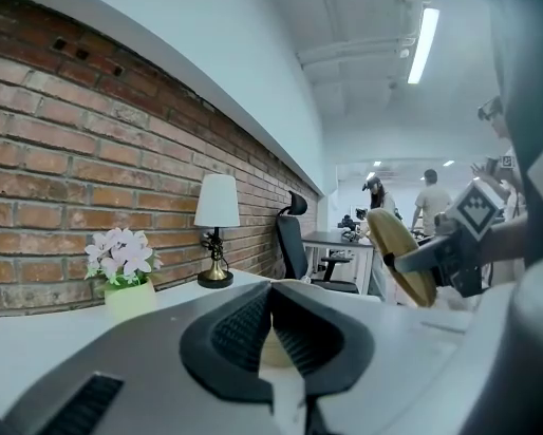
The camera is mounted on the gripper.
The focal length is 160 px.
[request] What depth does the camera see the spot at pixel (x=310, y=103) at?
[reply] 184.8 centimetres
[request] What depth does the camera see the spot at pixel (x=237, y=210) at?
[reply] 56.0 centimetres
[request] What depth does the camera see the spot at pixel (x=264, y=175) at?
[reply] 104.9 centimetres
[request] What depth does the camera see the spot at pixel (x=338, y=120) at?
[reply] 288.8 centimetres
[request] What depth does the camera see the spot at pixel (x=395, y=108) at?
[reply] 232.7 centimetres
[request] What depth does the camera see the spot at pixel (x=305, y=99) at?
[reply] 161.2 centimetres
